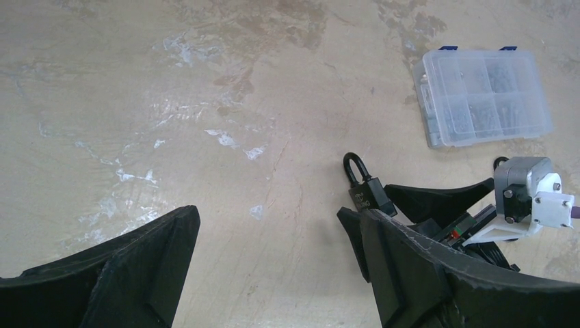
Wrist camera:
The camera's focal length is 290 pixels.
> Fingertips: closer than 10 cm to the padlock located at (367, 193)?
No.
